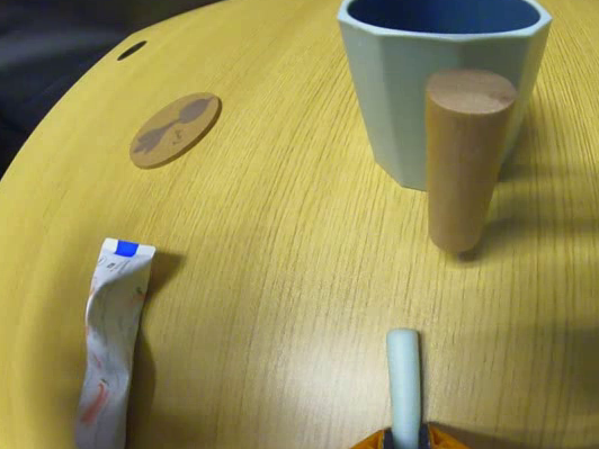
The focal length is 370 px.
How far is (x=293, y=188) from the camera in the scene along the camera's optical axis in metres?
0.208

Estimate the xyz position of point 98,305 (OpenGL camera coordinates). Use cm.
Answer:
(-11.9, -4.3, -18.1)

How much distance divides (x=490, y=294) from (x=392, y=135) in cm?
9.3

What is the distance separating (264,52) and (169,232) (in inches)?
8.34

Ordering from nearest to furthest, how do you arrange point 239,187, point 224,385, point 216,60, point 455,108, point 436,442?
point 455,108 → point 436,442 → point 224,385 → point 239,187 → point 216,60

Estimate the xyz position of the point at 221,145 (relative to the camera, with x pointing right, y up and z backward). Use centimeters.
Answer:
(-5.8, 6.4, -25.1)

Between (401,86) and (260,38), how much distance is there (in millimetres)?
284

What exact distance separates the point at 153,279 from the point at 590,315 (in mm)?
242

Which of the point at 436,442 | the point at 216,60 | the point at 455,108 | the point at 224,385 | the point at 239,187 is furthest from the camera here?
the point at 216,60

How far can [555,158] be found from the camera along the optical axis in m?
0.167

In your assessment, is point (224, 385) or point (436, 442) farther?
point (224, 385)

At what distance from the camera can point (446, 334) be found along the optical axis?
0.141m

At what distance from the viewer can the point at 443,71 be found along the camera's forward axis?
3.19 inches

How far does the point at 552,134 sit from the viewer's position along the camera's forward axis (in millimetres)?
175

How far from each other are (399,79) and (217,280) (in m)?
0.143

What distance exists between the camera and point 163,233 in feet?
0.746

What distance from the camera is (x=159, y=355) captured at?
0.186 metres

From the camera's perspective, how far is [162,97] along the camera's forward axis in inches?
13.00

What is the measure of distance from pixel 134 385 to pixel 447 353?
179mm

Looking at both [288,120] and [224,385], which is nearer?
[224,385]

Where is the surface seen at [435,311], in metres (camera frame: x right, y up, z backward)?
(0.060, -0.043, -0.148)

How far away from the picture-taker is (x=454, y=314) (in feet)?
0.472

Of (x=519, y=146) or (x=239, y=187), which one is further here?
(x=239, y=187)
